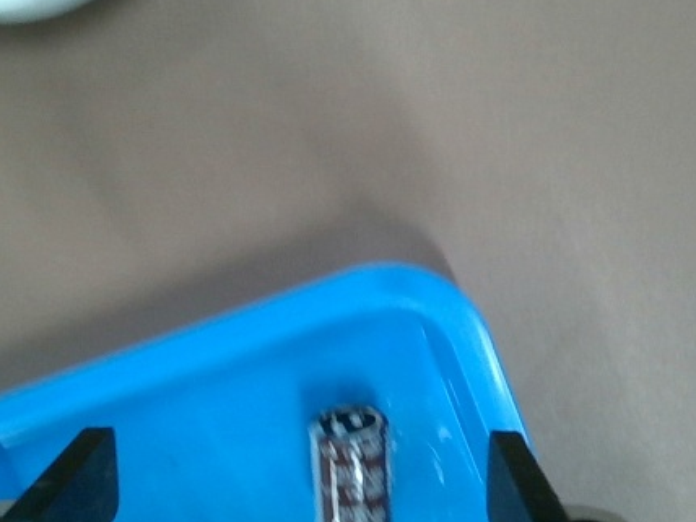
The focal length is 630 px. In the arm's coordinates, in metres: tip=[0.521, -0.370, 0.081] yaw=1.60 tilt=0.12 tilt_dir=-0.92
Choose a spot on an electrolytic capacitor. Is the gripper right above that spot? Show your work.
Electrolytic capacitor: at (348, 435)
Where the gripper would land: (338, 347)
Gap right in the picture ≈ 0.005 m
Gap up in the picture ≈ -0.025 m
Picture right, in the arm's axes = (cos(yaw), sin(yaw)) = (cos(1.60), sin(1.60)) = (-0.029, 1.000)
Picture up, in the arm's axes = (-sin(yaw), cos(yaw)) = (-1.000, -0.029)
Move = gap right × picture right + gap up × picture up = 0.005 × (-0.029, 1.000) + (-0.025) × (-1.000, -0.029) = (0.025, 0.006) m
Target = tip + move = (0.521, -0.370) + (0.025, 0.006) = (0.546, -0.364) m
Distance to move = √(0.025² + 0.006²) = 0.026 m
Lined up (within 0.02 m)? 0.026 ≥ 0.02, so no
